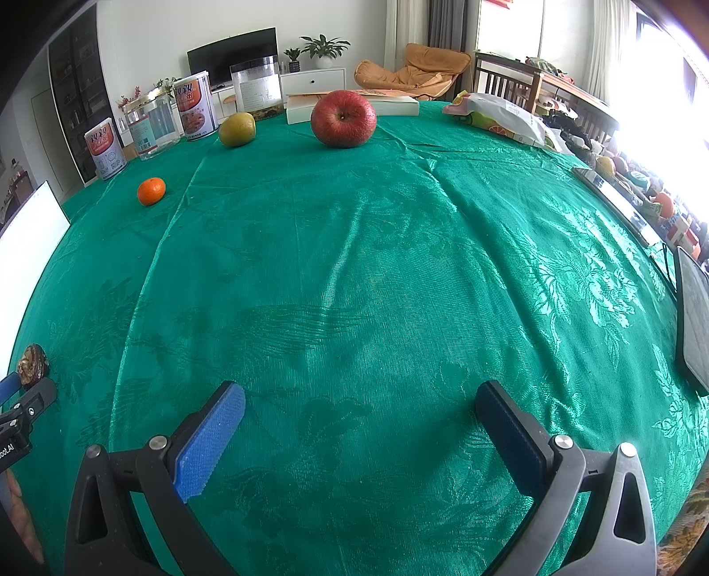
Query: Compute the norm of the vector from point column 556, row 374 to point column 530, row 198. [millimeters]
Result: Straight line: 180 millimeters.
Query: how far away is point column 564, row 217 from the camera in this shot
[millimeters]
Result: 196 millimeters from the camera.
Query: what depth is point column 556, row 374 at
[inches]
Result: Its depth is about 4.4 inches.
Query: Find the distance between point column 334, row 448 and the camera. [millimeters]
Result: About 99 millimeters from the camera.
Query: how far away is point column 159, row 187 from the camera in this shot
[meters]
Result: I'd say 0.213 meters.
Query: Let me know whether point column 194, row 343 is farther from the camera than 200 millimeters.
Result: no
